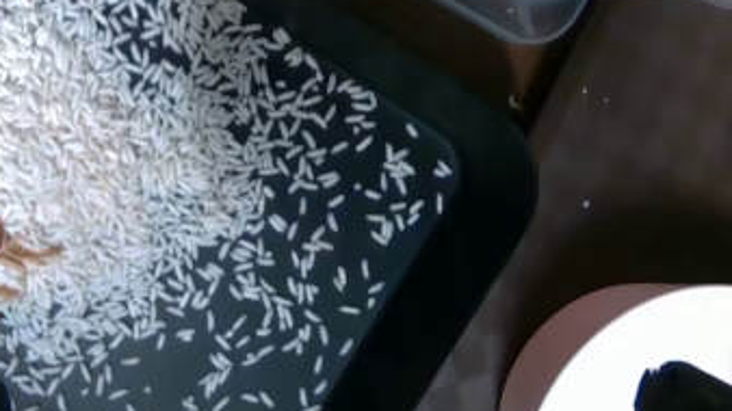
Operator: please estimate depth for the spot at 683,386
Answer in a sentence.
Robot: Measured from the camera, the spot at 683,386 is 9.2 centimeters away.
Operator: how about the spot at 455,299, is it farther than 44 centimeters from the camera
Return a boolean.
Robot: False
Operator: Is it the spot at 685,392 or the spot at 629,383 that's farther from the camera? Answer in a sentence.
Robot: When the spot at 685,392 and the spot at 629,383 are compared by camera distance, the farther is the spot at 629,383.
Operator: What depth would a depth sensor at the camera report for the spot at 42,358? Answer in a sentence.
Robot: The camera sees the spot at 42,358 at a depth of 22.6 centimeters.
